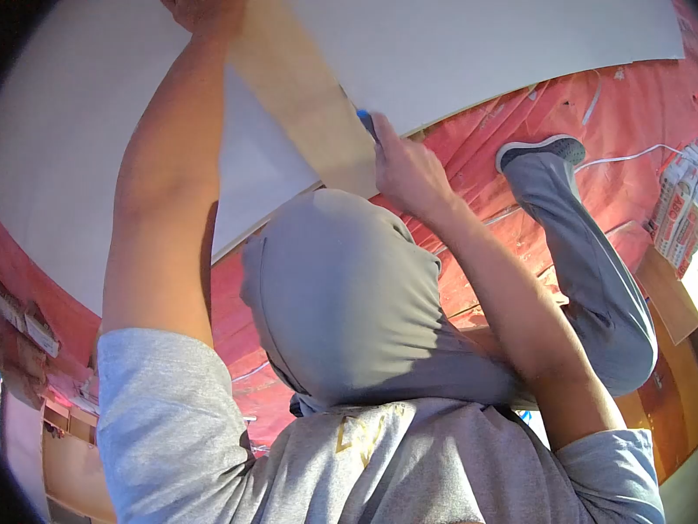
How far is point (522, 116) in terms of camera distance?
1.356 feet

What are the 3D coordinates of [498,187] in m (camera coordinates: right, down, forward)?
(0.351, -0.182, 0.551)

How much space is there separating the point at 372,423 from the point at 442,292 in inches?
31.04

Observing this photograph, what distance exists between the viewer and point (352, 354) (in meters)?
0.19

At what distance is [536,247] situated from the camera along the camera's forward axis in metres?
0.73

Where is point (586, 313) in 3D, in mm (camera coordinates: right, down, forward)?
(370, 78, 293)

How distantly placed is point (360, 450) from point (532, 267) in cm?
90.0

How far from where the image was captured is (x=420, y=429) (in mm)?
203

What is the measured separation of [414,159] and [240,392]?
1.43 metres

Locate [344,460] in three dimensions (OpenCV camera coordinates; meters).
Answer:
(-0.006, 0.134, 0.146)

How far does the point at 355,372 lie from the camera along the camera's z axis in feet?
0.67

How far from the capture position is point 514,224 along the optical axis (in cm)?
64.3

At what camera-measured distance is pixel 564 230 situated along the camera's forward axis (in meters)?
0.35

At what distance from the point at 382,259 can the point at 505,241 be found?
67.6cm

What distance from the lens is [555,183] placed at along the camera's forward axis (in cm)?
37.2

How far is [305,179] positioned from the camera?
1.630ft
